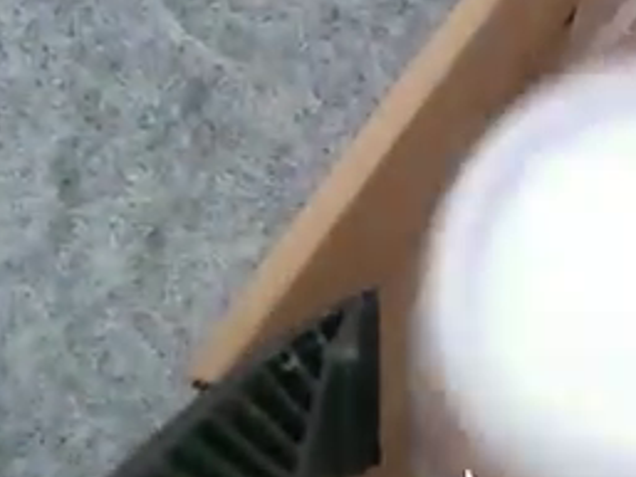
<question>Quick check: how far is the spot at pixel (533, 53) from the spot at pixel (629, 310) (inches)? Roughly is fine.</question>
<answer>~3in</answer>
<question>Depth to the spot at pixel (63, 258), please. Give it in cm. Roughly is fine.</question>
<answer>~20cm</answer>
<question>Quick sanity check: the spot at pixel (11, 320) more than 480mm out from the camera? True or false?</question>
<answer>false</answer>
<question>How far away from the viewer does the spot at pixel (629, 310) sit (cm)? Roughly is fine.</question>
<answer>~10cm</answer>
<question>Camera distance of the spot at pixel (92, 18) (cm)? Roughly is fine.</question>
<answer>~21cm</answer>
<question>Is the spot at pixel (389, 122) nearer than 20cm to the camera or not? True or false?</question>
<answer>true</answer>
